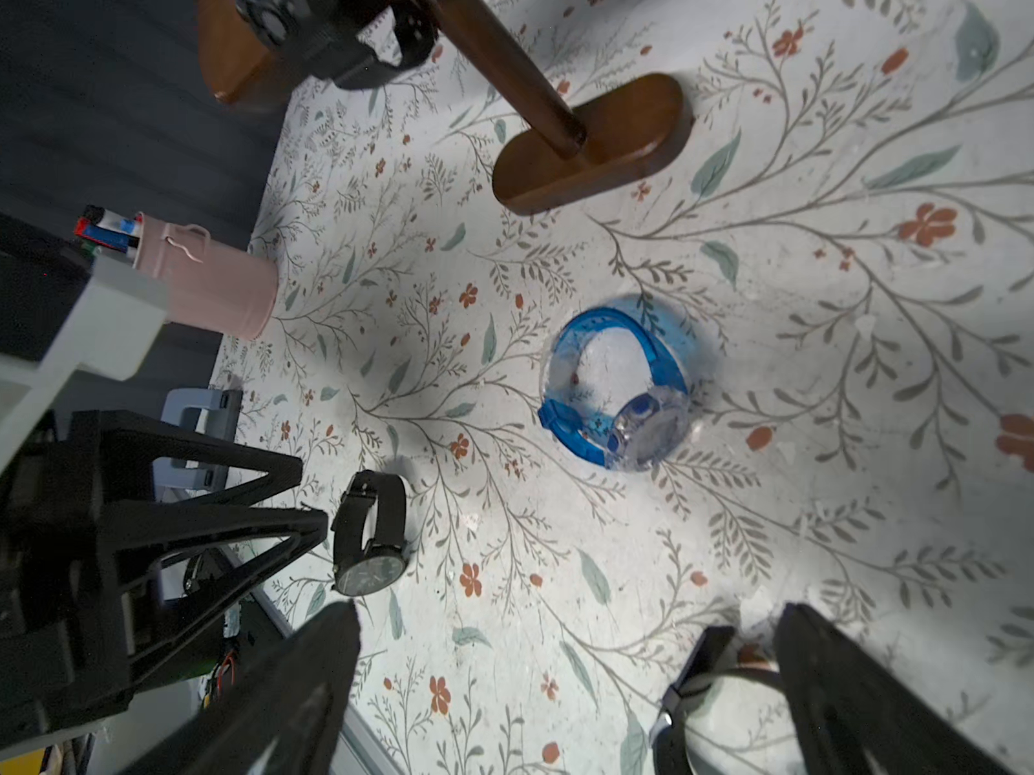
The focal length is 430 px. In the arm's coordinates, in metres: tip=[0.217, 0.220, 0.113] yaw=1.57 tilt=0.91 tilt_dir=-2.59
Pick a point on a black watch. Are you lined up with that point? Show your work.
Black watch: at (369, 566)
Where the gripper would land if it went straight down: (718, 573)
Offset right in the image ≈ -0.203 m
Offset up in the image ≈ -0.009 m
Image right, in the arm's axes = (cos(yaw), sin(yaw)) = (cos(1.57), sin(1.57)) = (0.001, 1.000)
Image up, in the arm's axes = (-sin(yaw), cos(yaw)) = (-1.000, 0.001)
Move = offset right × image right + offset up × image up = -0.203 × (0.001, 1.000) + (-0.009) × (-1.000, 0.001) = (0.009, -0.203) m
Target = tip + move = (0.217, 0.220) + (0.009, -0.203) = (0.226, 0.017) m
Distance to move = √(0.009² + (-0.203)²) = 0.203 m
Lined up (within 0.02 m)? 0.203 ≥ 0.02, so no
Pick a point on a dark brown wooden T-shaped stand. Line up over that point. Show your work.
Dark brown wooden T-shaped stand: at (589, 149)
Where the gripper would land if it went straight down: (718, 573)
Offset right in the image ≈ -0.046 m
Offset up in the image ≈ 0.200 m
Image right, in the arm's axes = (cos(yaw), sin(yaw)) = (cos(1.57), sin(1.57)) = (0.001, 1.000)
Image up, in the arm's axes = (-sin(yaw), cos(yaw)) = (-1.000, 0.001)
Move = offset right × image right + offset up × image up = -0.046 × (0.001, 1.000) + 0.200 × (-1.000, 0.001) = (-0.200, -0.046) m
Target = tip + move = (0.217, 0.220) + (-0.200, -0.046) = (0.017, 0.174) m
Distance to move = √((-0.200)² + (-0.046)²) = 0.205 m
Lined up before moving (within 0.02 m)? 0.205 ≥ 0.02, so no
